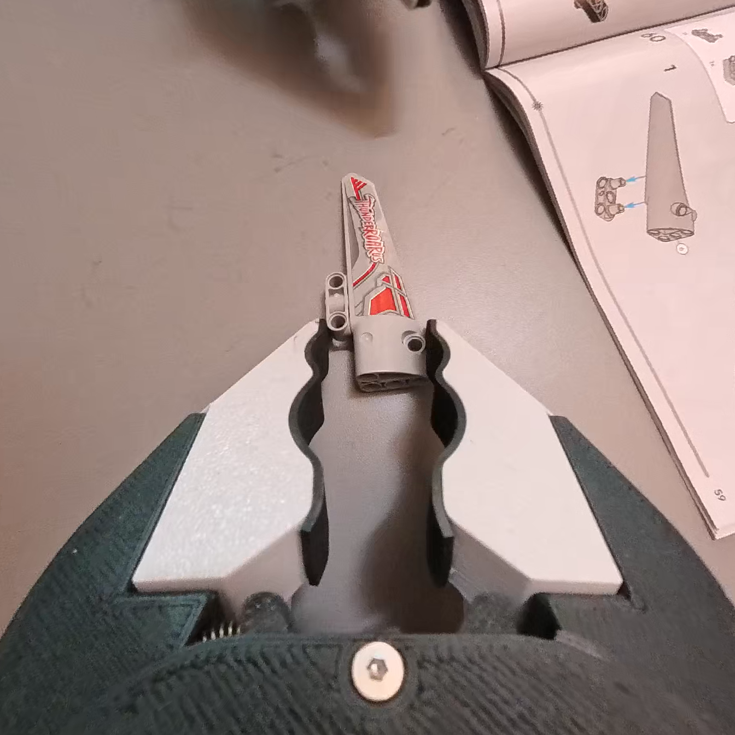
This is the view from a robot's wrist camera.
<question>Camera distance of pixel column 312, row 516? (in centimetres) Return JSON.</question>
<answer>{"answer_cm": 7.2}</answer>
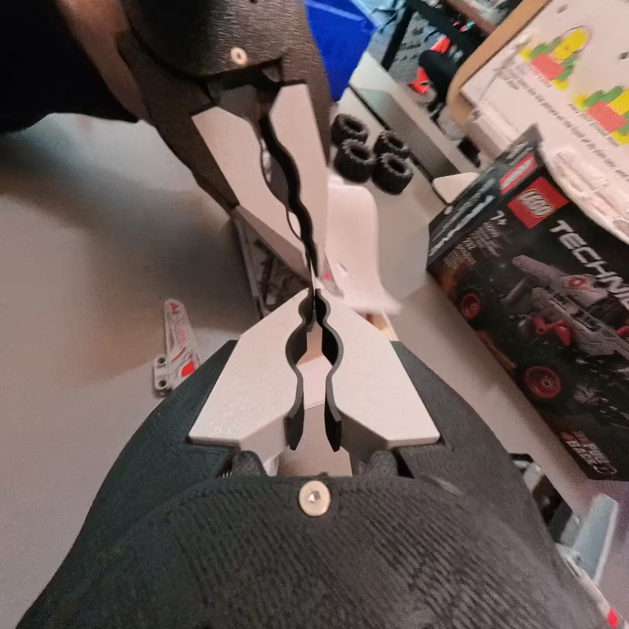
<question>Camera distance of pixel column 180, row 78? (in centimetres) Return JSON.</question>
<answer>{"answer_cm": 11.4}</answer>
